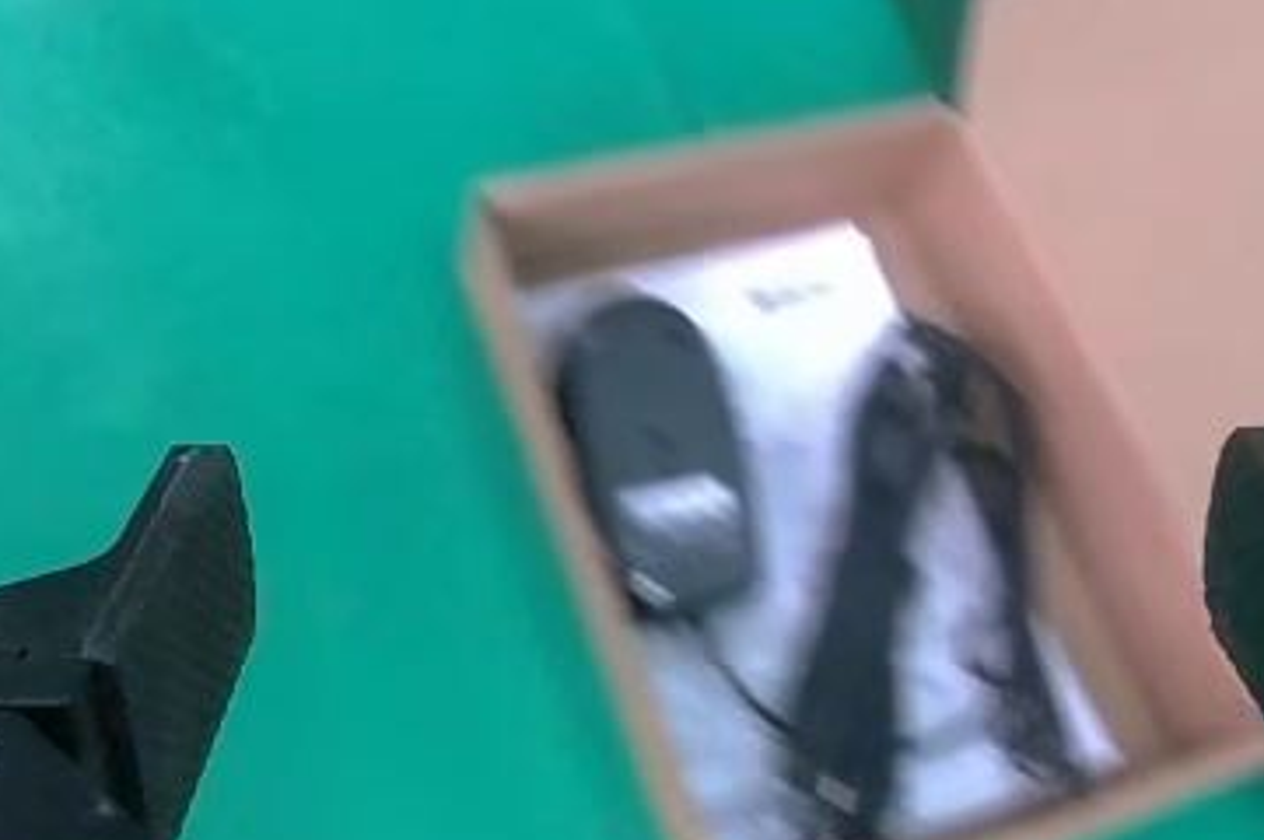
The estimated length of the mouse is 10 centimetres.
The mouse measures 5 centimetres across.
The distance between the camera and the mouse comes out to 49 centimetres.
